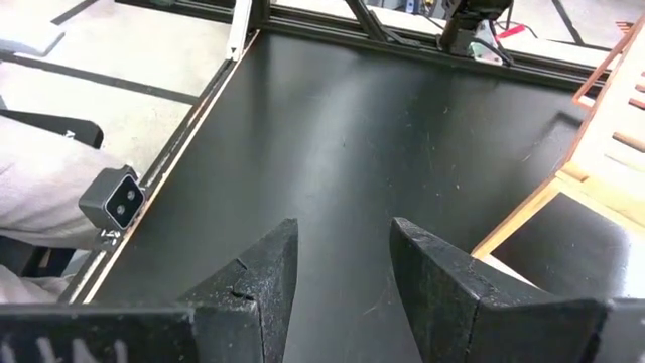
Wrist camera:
Give the depth of pixel (485, 281) relative to the camera. I need it in m. Just the number.
0.065
Looking at this photo, what's the depth of pixel (60, 95) in m? Just the number.
1.580
Distance of pixel (443, 138) from the lens in m? Just the number.
0.472
what is distance of pixel (80, 42) to the camera
I need it in m. Just the number.
1.865
Range to pixel (460, 278) in m? Just the number.
0.066
Compare pixel (555, 57) with pixel (180, 92): which one is closer to the camera?
pixel (555, 57)
How far is pixel (180, 92) to pixel (485, 281) in m? Just the number.
1.838
